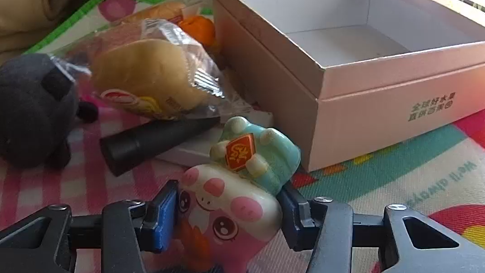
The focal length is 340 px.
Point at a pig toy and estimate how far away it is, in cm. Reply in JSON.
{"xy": [230, 215], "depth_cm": 11.2}
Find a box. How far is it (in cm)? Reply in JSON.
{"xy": [359, 65], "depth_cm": 16.7}
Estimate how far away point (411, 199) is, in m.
0.173
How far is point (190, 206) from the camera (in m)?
0.120
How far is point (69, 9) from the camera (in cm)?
61.9
